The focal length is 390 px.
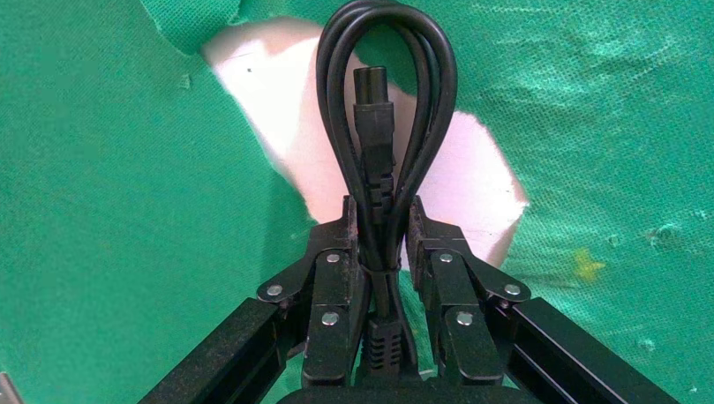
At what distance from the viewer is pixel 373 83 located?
0.473 feet

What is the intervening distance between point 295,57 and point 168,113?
7.5 cm

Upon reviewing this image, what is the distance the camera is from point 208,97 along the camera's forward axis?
18.3 cm

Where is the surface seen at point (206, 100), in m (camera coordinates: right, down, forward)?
(-0.072, -0.049, 0.184)

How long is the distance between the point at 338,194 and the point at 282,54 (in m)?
0.067

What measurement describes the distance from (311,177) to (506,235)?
95mm

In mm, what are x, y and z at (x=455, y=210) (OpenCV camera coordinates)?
(46, 4, 177)

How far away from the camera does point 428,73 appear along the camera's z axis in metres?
0.139

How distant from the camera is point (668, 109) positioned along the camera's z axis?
0.479 feet

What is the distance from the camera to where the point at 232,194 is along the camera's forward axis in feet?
0.650

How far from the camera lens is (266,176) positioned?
190 mm

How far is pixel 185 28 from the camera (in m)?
0.164

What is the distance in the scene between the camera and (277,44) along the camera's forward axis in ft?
0.546

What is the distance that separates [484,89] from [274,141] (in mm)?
97
